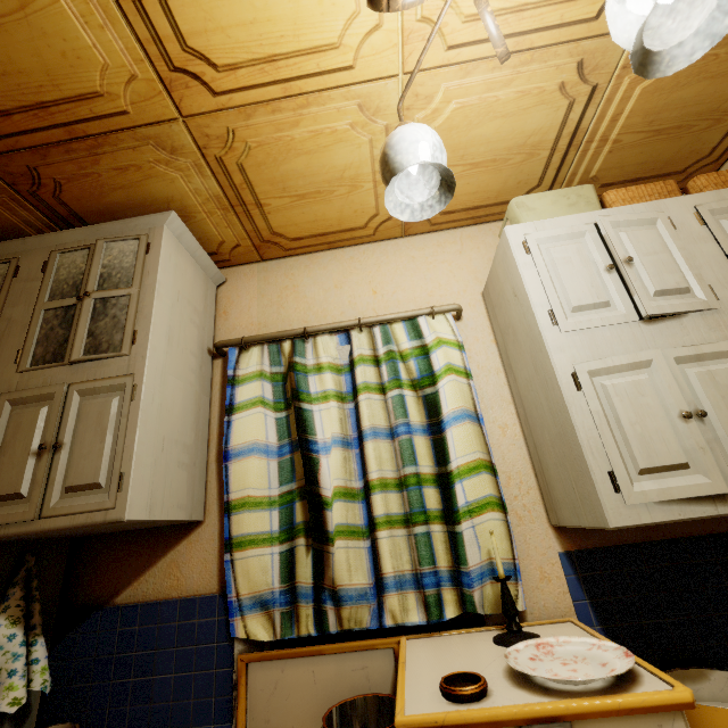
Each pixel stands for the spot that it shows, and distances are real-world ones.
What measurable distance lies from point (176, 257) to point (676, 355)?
2.01 metres

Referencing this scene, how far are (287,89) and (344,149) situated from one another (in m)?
0.32

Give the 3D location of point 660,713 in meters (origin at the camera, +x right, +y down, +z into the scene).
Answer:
(0.61, 0.72, 0.75)

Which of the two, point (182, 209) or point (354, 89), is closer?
point (354, 89)

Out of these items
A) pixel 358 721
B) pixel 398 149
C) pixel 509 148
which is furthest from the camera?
pixel 509 148

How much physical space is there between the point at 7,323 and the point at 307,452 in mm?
1367

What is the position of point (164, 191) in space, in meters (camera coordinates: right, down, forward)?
(-0.91, -0.78, 1.65)

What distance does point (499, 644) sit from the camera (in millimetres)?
1145

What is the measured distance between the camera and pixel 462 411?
1.54m

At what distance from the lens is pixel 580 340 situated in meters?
1.25

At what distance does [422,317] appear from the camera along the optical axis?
5.80 feet

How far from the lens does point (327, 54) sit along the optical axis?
1.25 meters

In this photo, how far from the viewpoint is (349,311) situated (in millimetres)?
1949

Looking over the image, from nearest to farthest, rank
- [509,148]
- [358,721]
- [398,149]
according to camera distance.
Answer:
1. [398,149]
2. [358,721]
3. [509,148]

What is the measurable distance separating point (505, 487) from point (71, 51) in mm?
2183

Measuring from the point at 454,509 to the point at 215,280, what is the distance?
1704 mm

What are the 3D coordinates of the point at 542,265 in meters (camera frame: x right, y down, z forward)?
(0.67, -0.37, 1.37)

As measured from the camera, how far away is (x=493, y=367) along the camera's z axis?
1.74 m

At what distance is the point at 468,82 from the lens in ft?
4.53

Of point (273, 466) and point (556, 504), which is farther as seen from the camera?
point (273, 466)

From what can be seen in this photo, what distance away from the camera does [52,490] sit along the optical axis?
1.22 m

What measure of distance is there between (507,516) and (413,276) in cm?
125

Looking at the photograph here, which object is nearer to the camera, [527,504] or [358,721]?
[358,721]
